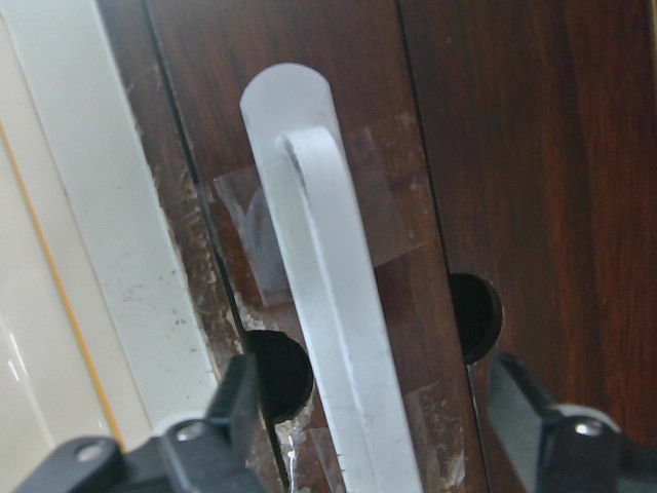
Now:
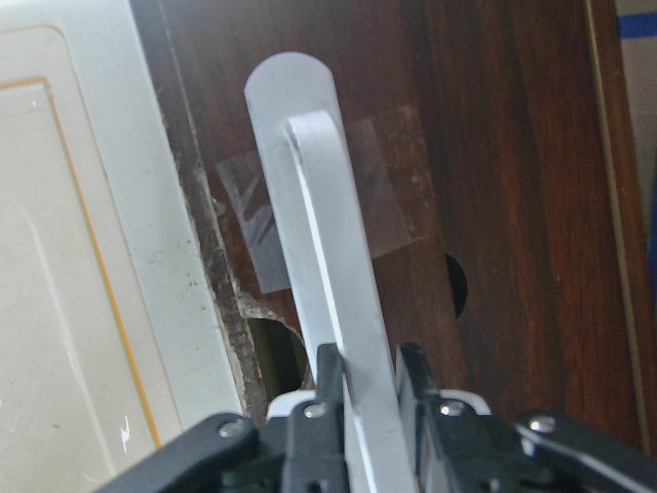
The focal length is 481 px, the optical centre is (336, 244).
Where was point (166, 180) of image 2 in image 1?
[143, 199]
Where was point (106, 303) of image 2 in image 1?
[74, 349]
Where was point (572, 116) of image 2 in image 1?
[627, 113]
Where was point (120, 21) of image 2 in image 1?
out of view
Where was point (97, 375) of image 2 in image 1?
[67, 432]
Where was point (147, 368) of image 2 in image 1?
[128, 422]
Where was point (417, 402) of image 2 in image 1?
on the gripper
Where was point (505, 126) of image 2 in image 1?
[551, 126]
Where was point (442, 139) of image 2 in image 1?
[478, 142]
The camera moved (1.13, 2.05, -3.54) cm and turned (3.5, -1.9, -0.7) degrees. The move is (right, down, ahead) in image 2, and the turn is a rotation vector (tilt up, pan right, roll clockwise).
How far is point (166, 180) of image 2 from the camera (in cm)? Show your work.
In image 1: (143, 199)
Lens distortion: small
Corrected for the turn = (143, 199) rotated by (-3.5, 1.9, 0.7) degrees = (162, 227)
Parallax in y = 227 − 180 = 47 px
Pixels from centre = 227 − 244 = -17 px
Depth = (focal length × move down − pixels from centre × move ahead) ÷ parallax = (481 × 2.05 − (-17) × (-3.54)) ÷ 47 = (986.05 − 60.18) ÷ 47 = 925.87 ÷ 47 = 19.7 cm
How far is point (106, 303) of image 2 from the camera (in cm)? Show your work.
In image 1: (74, 349)
Lens distortion: small
Corrected for the turn = (74, 349) rotated by (-3.5, 1.9, 0.7) degrees = (89, 375)
Parallax in y = 375 − 303 = 72 px
Pixels from centre = 375 − 244 = 131 px
Depth = (focal length × move down − pixels from centre × move ahead) ÷ parallax = (481 × 2.05 − 131 × (-3.54)) ÷ 72 = (986.05 − (-463.74)) ÷ 72 = 1449.79 ÷ 72 = 20.1 cm
